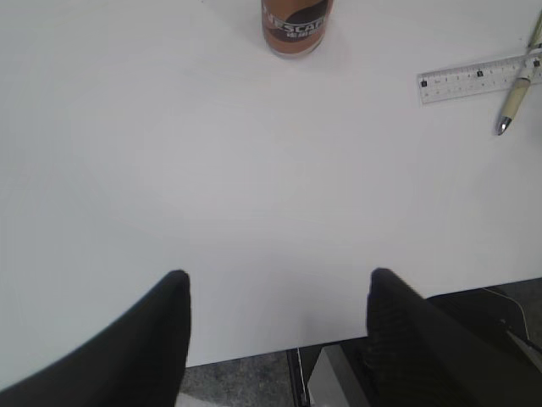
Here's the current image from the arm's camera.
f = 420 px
> Work out how far left or right the coffee located at (294, 25) is from the claw. Measure in centimeters.
1.4 to the right
> From the jaws, how far left or right is the ruler located at (474, 80) in centimeters?
18.3 to the right
> image from the wrist: is it up or down to get on the ruler located at (474, 80)
up
> What up/down adjustment of the end effector, in its own frame, centers it on the coffee located at (294, 25) in centimeters?
7.5 up
